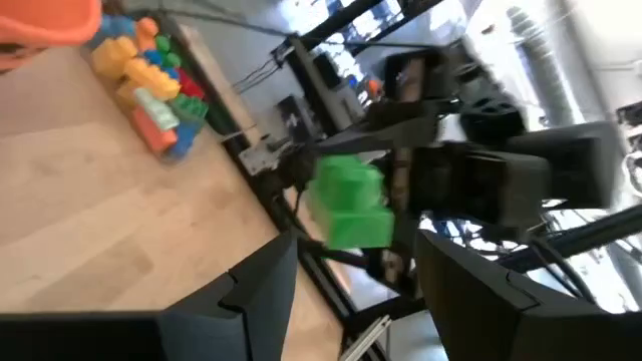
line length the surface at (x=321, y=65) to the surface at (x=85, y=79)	706 mm.
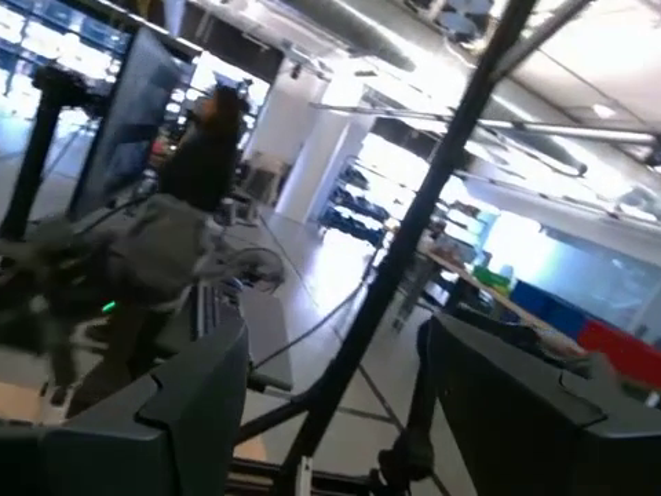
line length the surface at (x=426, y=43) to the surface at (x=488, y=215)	2339 mm.
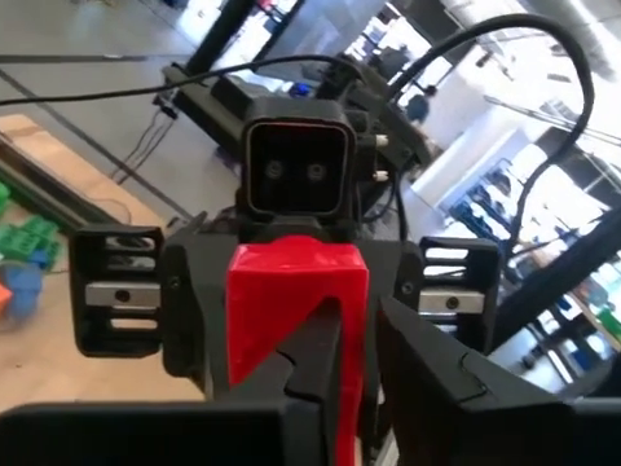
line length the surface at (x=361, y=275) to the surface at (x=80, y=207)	604 mm.
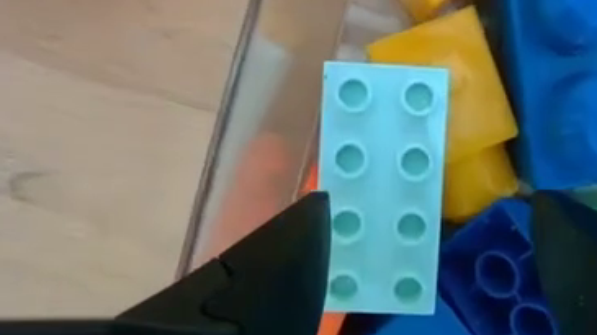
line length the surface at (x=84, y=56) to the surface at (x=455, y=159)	127 mm.
